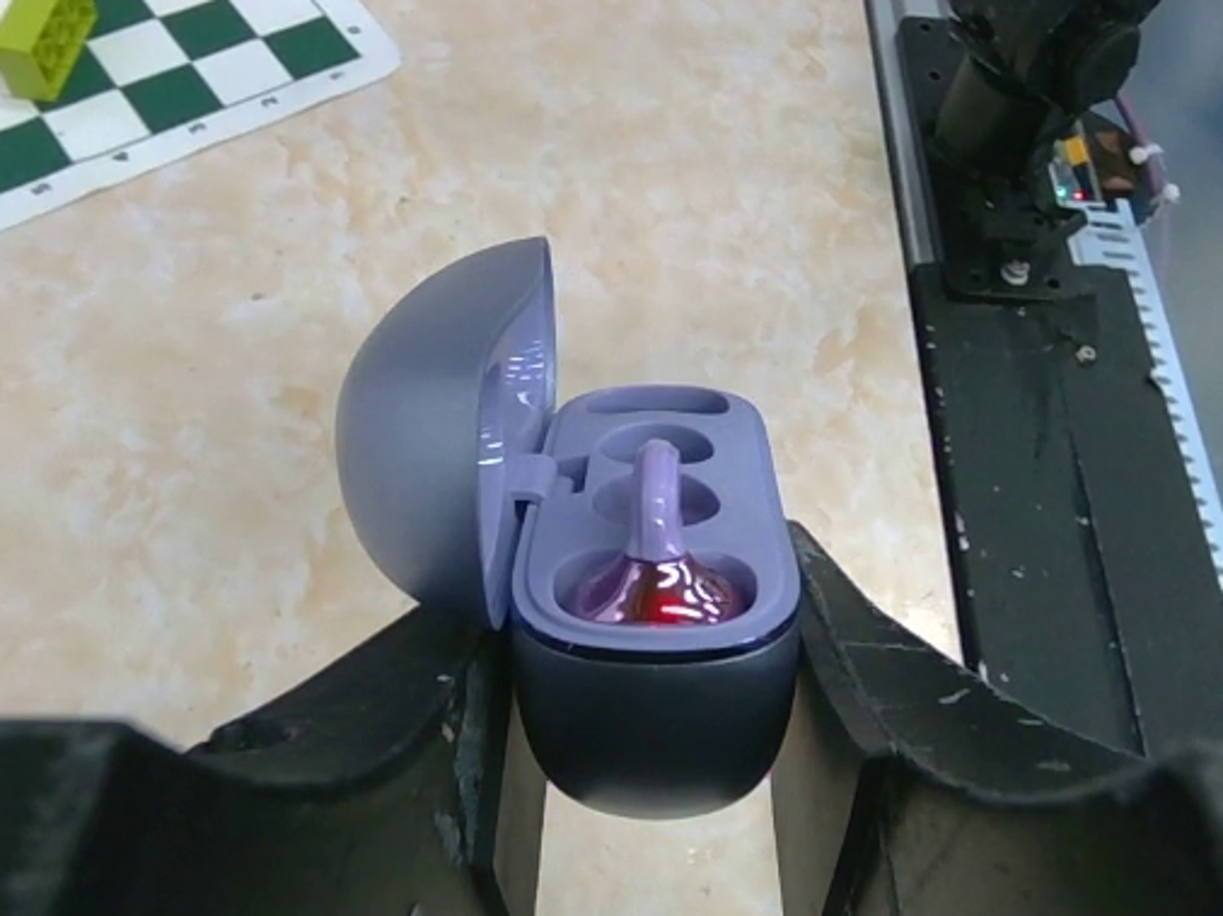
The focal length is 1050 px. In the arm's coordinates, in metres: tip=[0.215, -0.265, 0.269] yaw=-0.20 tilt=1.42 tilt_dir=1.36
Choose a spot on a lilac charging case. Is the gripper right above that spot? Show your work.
Lilac charging case: at (484, 477)
Where the gripper would land: (655, 546)
Offset right in the picture ≈ -0.020 m
Offset up in the picture ≈ -0.015 m (as if seen from straight overhead; perspective puts the point's pixel above the landing spot)
Picture right, in the arm's axes = (cos(yaw), sin(yaw)) = (cos(-0.20), sin(-0.20)) = (0.980, -0.199)
Picture up, in the arm's axes = (-sin(yaw), cos(yaw)) = (0.199, 0.980)
Move = offset right × picture right + offset up × picture up = -0.020 × (0.980, -0.199) + (-0.015) × (0.199, 0.980) = (-0.023, -0.011) m
New position = tip + move = (0.215, -0.265) + (-0.023, -0.011) = (0.192, -0.276) m
Distance to move = √((-0.023)² + (-0.011)²) = 0.025 m
Lined up (within 0.02 m)? 0.025 ≥ 0.02, so no
